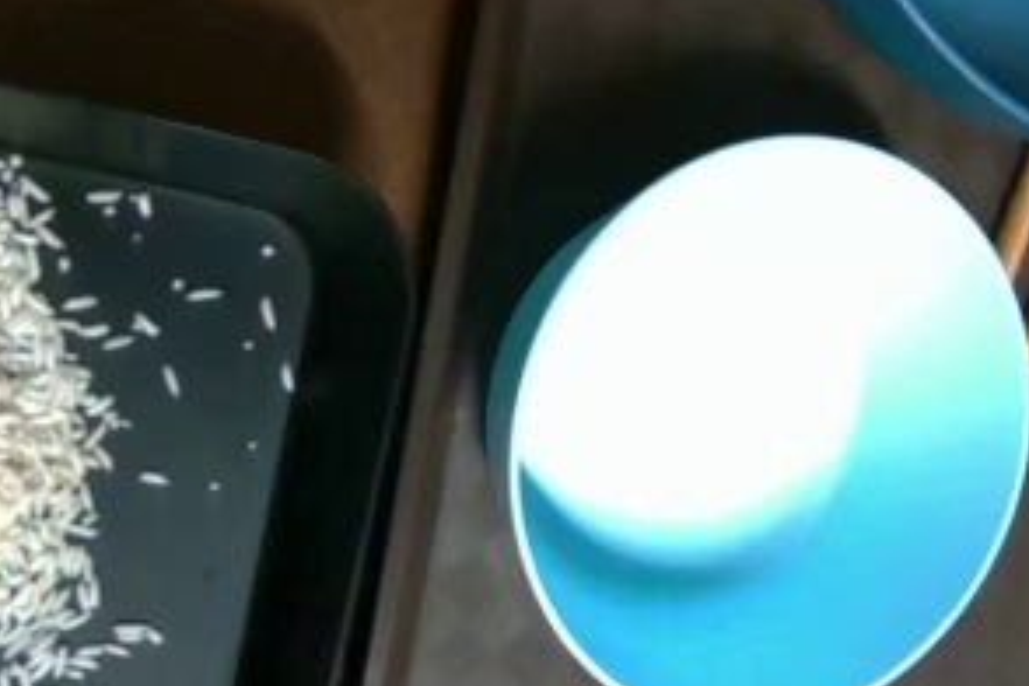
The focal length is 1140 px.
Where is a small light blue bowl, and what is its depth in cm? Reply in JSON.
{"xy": [757, 624], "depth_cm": 25.7}
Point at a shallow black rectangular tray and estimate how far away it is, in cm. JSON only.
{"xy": [267, 222], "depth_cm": 23.2}
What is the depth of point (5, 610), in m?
0.226
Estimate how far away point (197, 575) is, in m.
0.239
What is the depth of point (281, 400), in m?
0.239
